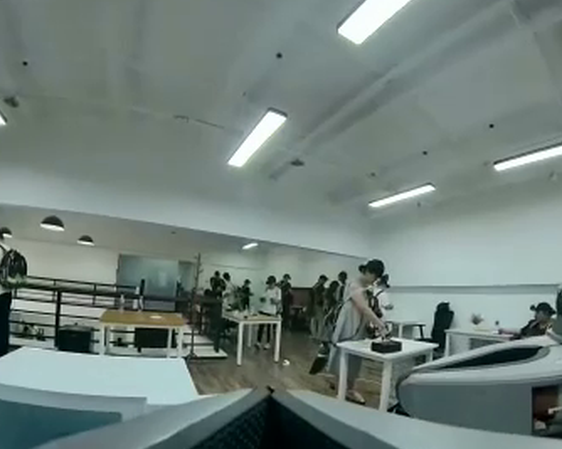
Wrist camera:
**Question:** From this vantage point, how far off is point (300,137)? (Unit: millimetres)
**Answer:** Somewhere near 3684mm.

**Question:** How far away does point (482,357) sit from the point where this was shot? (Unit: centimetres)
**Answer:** About 12.7cm from the camera.

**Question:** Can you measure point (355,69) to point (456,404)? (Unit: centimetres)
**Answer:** Somewhere around 304.1cm.

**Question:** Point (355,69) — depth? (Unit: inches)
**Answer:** Looks like 98.1in.

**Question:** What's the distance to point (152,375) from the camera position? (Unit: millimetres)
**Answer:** Estimated at 424mm.

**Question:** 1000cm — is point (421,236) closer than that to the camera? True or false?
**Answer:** True.

